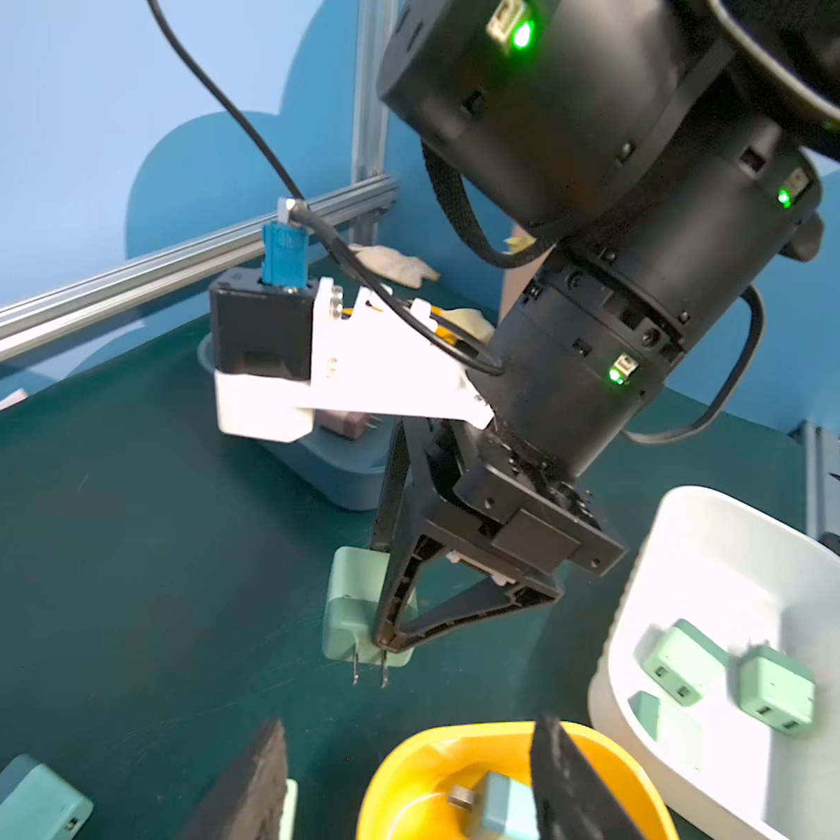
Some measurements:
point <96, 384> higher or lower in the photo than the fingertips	higher
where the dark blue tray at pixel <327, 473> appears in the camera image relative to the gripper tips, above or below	above
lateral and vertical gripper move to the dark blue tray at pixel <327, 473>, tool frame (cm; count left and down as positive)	7, 11
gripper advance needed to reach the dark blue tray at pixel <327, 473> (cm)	28
